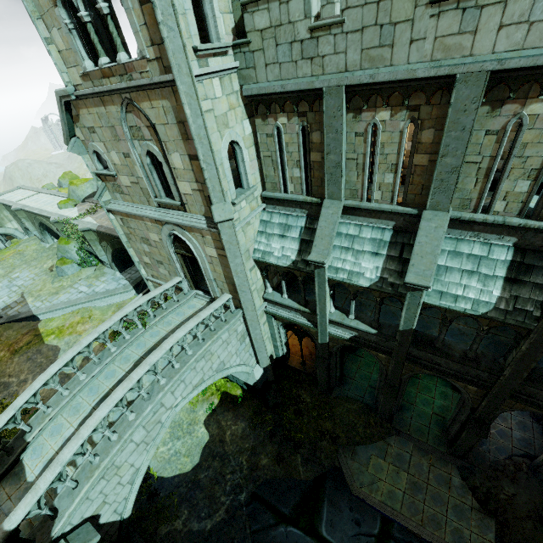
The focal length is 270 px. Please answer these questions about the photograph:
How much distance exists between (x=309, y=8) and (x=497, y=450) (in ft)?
59.5

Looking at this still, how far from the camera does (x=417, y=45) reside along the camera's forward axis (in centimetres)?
618

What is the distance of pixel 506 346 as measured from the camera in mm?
10469

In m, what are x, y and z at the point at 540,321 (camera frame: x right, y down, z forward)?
(7.03, 1.30, 7.11)

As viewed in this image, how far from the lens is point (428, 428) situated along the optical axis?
1330 cm

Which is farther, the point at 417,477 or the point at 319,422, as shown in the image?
the point at 319,422

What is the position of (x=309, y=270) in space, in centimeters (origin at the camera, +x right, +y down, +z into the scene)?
(146, -5, 1053)

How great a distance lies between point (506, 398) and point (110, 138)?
16.9 meters

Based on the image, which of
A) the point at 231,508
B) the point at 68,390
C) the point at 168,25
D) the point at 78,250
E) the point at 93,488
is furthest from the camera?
the point at 78,250

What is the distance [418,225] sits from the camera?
8.74 metres

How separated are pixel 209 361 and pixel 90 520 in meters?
5.70

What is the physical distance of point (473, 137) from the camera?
681 centimetres

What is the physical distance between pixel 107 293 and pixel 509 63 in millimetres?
26786

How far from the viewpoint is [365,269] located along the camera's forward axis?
9.52 meters

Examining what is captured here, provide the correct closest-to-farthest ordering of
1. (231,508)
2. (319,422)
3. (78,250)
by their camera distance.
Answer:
1. (231,508)
2. (319,422)
3. (78,250)

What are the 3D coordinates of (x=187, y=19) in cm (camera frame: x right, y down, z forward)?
(-211, -636, 686)

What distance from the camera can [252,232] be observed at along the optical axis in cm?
1145

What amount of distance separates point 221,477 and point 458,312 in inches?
506

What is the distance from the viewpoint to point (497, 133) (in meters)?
6.53

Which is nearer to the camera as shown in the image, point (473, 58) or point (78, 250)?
point (473, 58)

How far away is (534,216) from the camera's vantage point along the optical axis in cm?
709

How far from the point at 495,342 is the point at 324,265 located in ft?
25.2

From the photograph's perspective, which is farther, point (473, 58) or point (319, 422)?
point (319, 422)
